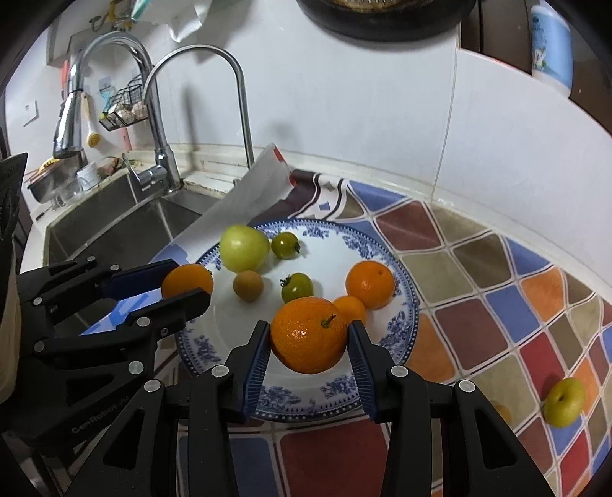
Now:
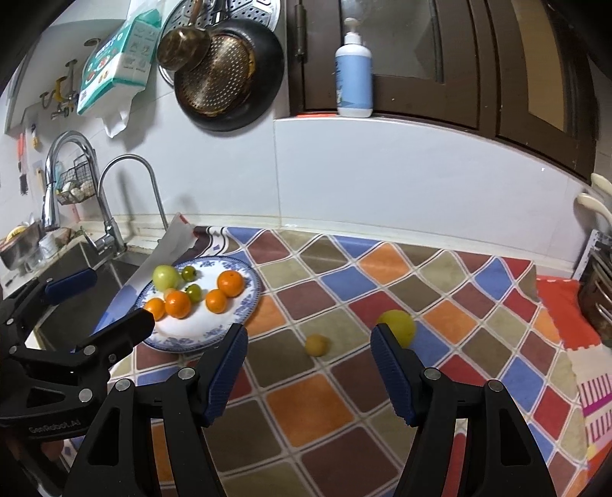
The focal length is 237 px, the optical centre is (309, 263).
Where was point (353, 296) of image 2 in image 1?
[523, 336]
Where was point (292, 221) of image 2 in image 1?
[449, 197]
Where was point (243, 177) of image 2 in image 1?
[390, 112]
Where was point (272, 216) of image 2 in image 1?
[422, 181]
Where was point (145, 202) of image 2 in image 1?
[217, 129]
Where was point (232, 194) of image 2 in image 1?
[365, 134]
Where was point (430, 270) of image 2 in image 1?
[578, 313]
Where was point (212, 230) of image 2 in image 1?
[324, 180]
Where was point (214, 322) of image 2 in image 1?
hidden
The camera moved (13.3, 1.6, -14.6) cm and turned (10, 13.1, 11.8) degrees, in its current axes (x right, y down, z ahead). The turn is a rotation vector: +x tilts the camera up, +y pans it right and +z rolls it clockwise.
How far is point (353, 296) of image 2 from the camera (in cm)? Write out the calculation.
Same point in image 1: (523, 336)
Lens distortion: too large to triangulate
Depth ≈ 34.8 cm
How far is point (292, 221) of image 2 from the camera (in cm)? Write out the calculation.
Same point in image 1: (449, 197)
Lens distortion: too large to triangulate
Depth ≈ 45.0 cm
